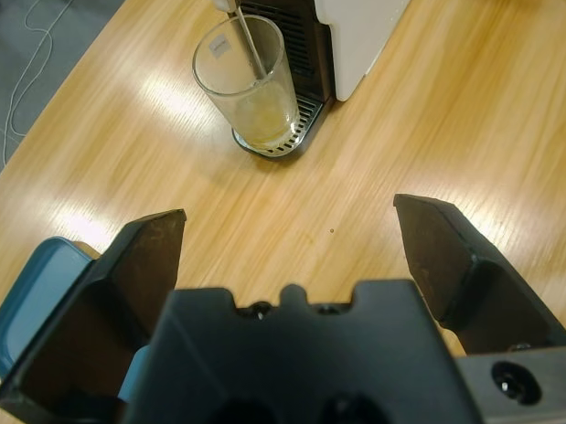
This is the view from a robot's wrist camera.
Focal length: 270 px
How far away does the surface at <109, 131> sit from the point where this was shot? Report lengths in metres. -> about 0.374 m
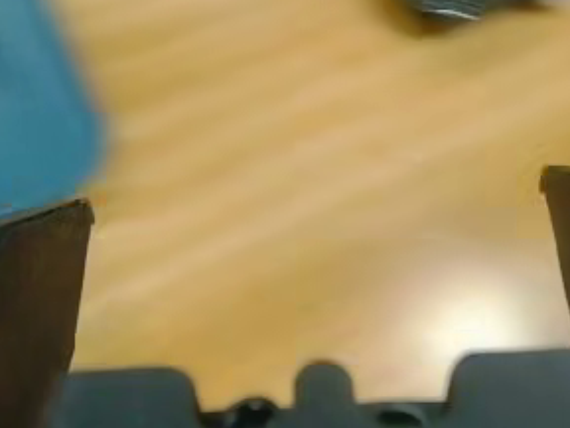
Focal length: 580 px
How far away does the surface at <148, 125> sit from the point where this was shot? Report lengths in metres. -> about 0.342 m
